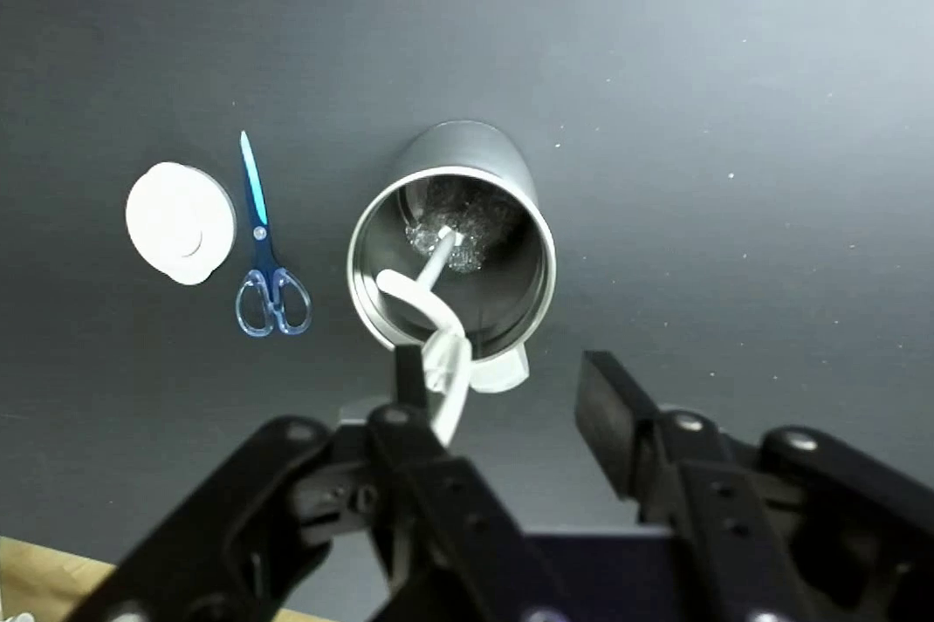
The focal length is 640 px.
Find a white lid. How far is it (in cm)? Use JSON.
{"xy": [177, 208], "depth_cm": 49.2}
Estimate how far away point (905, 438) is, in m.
0.493
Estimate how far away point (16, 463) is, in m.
0.615
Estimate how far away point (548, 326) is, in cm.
49.9
